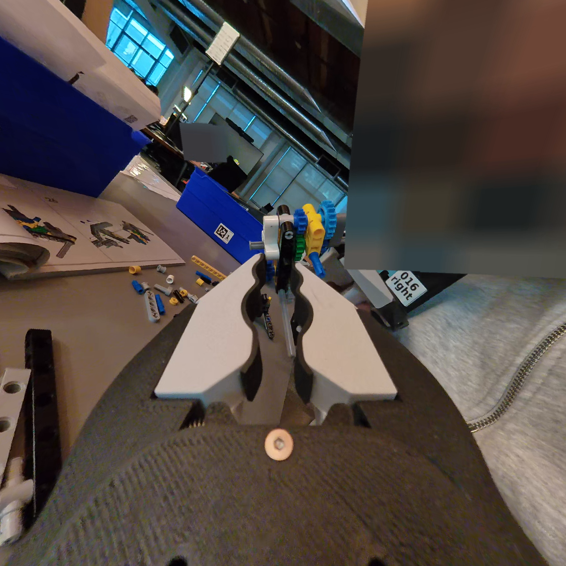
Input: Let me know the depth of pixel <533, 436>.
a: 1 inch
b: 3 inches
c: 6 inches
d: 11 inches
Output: c
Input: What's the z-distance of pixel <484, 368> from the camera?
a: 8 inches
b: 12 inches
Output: a
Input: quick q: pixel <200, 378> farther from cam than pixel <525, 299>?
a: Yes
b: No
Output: b
